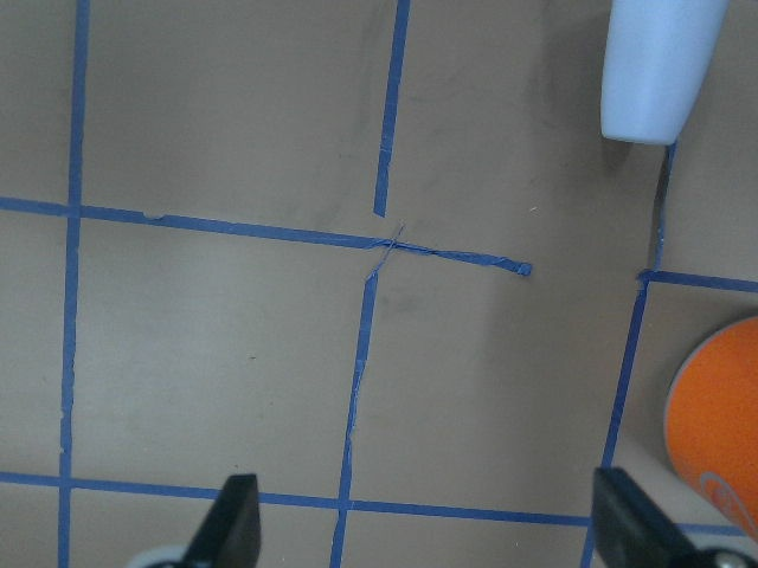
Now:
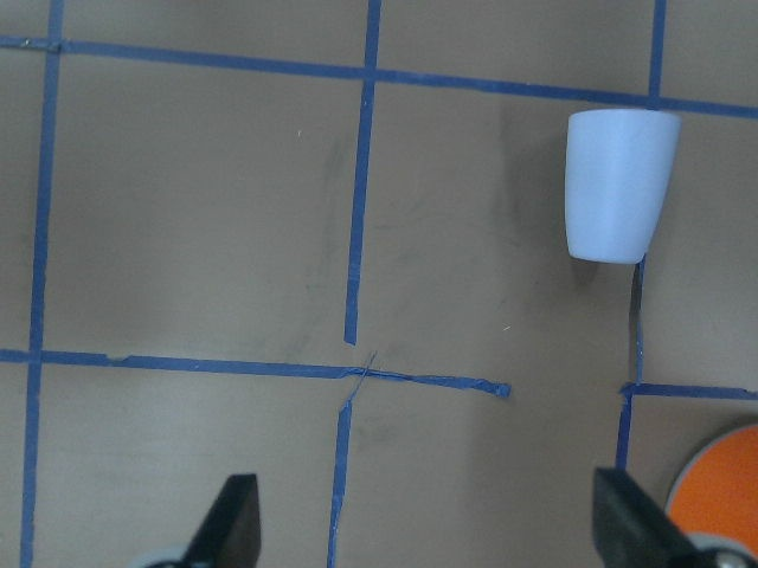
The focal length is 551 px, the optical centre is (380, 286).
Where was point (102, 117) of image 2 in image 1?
out of view
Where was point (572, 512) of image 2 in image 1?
[580, 389]
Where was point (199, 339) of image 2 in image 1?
[233, 202]
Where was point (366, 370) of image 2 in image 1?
[393, 242]
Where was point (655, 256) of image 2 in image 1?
[685, 145]
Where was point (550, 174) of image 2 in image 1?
[589, 54]
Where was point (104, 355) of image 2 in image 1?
[141, 213]
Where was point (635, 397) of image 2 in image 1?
[651, 283]
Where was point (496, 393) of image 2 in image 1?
[518, 272]
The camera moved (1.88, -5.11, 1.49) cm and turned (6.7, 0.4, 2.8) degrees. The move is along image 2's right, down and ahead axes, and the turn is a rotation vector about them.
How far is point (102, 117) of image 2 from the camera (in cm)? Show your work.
In image 1: out of view, so can't triangulate
Depth: about 41.8 cm
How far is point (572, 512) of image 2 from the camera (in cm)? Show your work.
In image 1: (580, 389)
Lens distortion: small
Without the rotation = (580, 389) rotated by (-6.7, -0.4, -2.8) degrees = (588, 447)
Shift in y = 447 - 512 = -65 px
Pixels from centre = 447 - 286 = 161 px
Depth = (focal length * move down - pixels from centre * move ahead) / shift = (551 * (-5.11) - 161 * 1.49) / (-65) = (-2815.61 - 239.89) / (-65) = -3055.5 / (-65) = 47.0 cm
